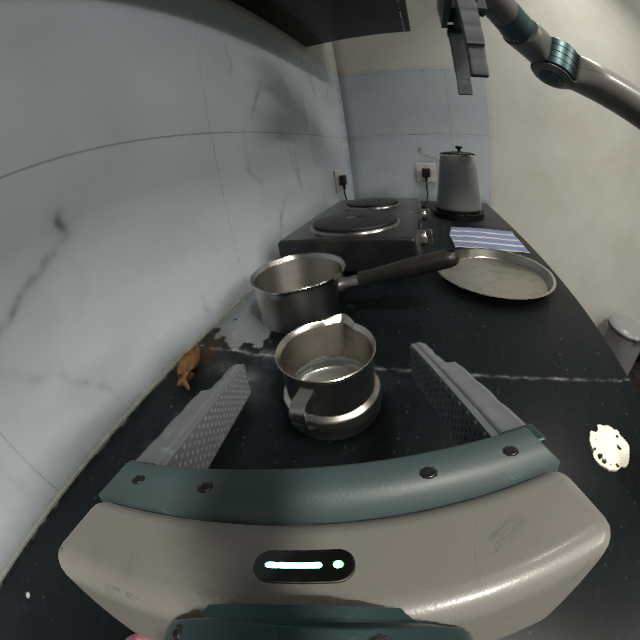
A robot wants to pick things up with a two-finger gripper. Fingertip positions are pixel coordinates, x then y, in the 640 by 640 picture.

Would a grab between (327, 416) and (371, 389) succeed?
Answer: No

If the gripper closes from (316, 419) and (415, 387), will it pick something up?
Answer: No

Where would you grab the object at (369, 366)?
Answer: [[286, 417], [385, 386]]

